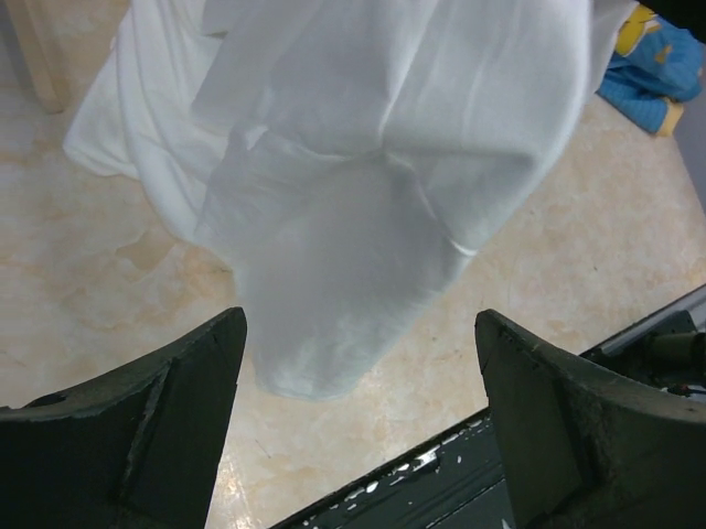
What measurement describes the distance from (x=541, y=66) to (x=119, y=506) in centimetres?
13.2

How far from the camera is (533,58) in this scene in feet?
0.356

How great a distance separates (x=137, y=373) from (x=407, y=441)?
0.360m

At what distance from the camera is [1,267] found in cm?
30.8

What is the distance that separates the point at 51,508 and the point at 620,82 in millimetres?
756

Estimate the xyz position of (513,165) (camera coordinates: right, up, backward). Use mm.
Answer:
(43, 28, -119)

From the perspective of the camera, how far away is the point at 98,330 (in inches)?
12.78

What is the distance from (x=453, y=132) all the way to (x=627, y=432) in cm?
8.7

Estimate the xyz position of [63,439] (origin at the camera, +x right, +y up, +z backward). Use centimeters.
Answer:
(-4.2, -2.5, -6.0)

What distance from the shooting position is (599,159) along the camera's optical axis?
23.44 inches

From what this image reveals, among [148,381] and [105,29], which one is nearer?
[148,381]

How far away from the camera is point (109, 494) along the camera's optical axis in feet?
0.234

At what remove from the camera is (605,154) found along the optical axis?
23.74 inches

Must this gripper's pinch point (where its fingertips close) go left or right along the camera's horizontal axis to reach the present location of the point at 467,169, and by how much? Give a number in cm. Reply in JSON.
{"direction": "right", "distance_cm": 3.2}

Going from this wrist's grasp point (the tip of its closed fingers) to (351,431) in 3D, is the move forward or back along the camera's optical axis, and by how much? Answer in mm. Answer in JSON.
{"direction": "forward", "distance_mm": 239}

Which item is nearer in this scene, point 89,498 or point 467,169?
point 89,498

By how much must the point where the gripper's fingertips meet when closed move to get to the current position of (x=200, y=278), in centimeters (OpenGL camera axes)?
(-13.4, 0.8, -21.1)

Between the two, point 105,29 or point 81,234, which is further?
point 105,29

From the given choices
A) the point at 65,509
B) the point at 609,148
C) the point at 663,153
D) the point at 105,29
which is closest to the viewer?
the point at 65,509

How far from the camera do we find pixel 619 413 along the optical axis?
6.7 cm

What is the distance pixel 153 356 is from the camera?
4.03 inches

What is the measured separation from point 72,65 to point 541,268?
511 mm

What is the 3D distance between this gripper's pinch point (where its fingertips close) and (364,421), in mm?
275

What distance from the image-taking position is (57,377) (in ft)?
1.014

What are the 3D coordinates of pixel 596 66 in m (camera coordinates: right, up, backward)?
(0.310, 0.259, -0.556)

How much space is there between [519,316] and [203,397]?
438mm

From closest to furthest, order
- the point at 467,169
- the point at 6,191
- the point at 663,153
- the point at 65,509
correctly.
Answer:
the point at 65,509
the point at 467,169
the point at 6,191
the point at 663,153
